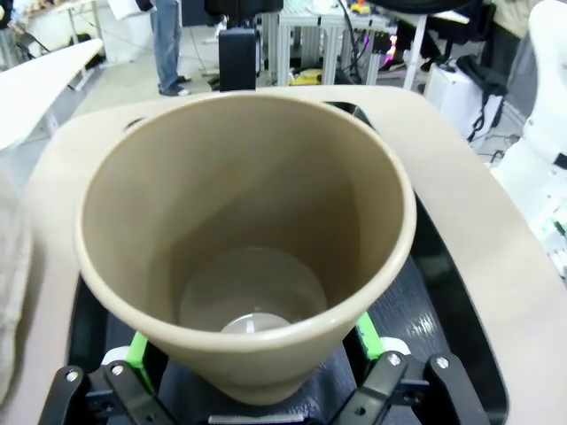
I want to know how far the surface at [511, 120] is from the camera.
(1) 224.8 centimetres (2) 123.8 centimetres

1

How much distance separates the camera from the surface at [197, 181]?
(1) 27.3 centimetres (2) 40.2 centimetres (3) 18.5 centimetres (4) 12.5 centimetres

4

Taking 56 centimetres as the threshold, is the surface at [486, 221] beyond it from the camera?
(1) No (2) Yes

1

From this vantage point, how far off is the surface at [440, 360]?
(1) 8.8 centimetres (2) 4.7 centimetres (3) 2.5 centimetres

1

